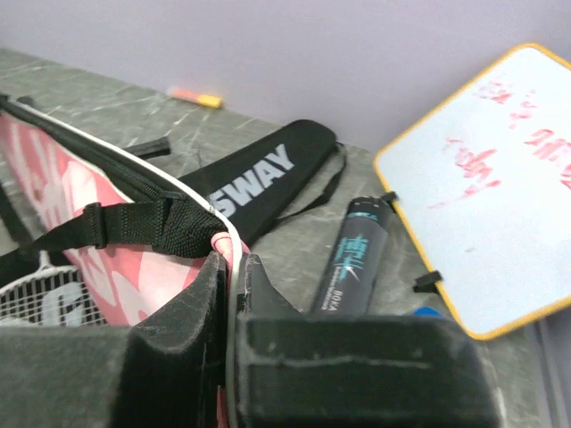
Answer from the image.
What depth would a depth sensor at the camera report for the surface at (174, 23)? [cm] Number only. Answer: 69.8
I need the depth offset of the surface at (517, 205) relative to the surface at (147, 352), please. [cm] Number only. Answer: 44.1
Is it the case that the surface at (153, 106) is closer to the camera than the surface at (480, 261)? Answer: No
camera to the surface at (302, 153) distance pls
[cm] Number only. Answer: 68.0
